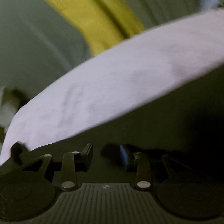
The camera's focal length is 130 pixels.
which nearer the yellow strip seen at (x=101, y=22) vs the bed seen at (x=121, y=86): The bed.
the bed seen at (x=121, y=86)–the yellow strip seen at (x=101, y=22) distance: 70 cm.
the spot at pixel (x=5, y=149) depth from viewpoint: 52 cm.
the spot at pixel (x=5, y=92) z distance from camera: 113 cm.
